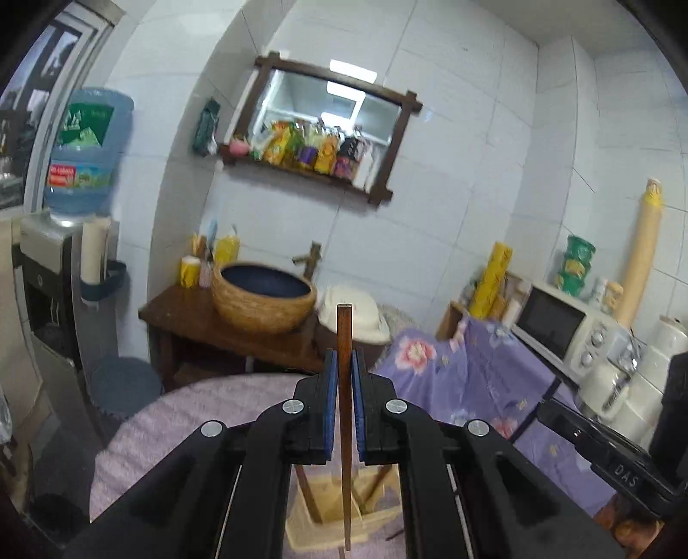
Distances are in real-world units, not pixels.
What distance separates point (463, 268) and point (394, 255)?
15.16 inches

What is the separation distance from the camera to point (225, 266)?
2.937 ft

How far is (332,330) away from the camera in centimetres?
74.7

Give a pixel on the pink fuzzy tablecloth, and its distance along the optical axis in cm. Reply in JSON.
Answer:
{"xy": [193, 413], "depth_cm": 42.8}

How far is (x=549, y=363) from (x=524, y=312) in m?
0.261

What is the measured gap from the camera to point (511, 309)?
3.236ft

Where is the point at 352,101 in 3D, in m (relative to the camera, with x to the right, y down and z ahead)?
(0.036, -0.828, 0.957)

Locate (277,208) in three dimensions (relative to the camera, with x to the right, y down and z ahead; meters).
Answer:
(-0.286, -0.345, 1.074)

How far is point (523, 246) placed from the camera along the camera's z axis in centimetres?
108.4

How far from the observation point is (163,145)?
1.903 ft

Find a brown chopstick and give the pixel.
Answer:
[344,387]

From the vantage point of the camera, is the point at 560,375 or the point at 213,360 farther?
the point at 213,360

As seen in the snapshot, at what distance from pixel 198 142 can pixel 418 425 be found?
0.965 m

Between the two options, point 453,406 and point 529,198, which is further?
point 529,198

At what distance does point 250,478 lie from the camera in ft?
0.158

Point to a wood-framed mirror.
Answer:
[326, 125]

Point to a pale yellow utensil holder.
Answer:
[306,518]

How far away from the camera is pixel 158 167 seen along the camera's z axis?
60.1 centimetres

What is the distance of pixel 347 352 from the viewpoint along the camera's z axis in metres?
0.114

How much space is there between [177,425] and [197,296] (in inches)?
24.54

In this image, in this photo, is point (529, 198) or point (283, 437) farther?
point (529, 198)
